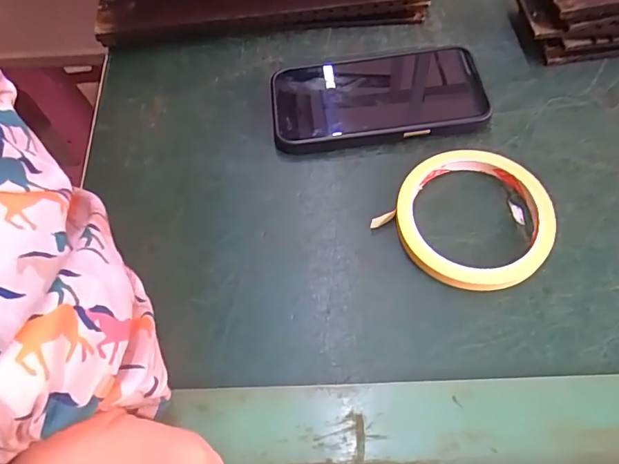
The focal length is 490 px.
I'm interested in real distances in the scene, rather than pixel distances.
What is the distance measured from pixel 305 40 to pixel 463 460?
0.324 m

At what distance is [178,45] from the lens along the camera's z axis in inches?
15.90

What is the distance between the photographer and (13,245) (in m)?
0.230

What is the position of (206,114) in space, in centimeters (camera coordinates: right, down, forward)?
(-7.8, -8.8, 36.9)

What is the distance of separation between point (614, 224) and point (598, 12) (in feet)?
0.524

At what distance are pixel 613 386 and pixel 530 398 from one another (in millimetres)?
45

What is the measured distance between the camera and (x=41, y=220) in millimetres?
240

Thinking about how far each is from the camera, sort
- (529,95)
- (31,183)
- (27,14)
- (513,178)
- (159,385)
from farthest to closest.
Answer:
(27,14)
(529,95)
(513,178)
(31,183)
(159,385)

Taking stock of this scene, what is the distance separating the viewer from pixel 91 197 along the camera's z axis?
30.1 centimetres

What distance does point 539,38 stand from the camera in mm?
362

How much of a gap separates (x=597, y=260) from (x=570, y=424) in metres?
0.102

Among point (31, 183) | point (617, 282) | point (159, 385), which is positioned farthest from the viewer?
point (617, 282)

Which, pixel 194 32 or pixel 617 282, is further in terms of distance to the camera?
pixel 194 32

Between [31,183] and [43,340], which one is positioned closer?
[43,340]

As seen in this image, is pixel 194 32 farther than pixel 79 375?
Yes

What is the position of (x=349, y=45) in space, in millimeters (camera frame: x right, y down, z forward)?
(32, -152, 400)

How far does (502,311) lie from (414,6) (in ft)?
0.851

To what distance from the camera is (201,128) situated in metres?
0.361

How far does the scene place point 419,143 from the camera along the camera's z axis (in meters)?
0.342

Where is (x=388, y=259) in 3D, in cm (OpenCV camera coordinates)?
(4.9, 1.7, 30.4)

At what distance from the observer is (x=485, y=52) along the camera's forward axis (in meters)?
0.384

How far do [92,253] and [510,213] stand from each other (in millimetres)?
246

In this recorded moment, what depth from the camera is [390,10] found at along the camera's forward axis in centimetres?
39.8
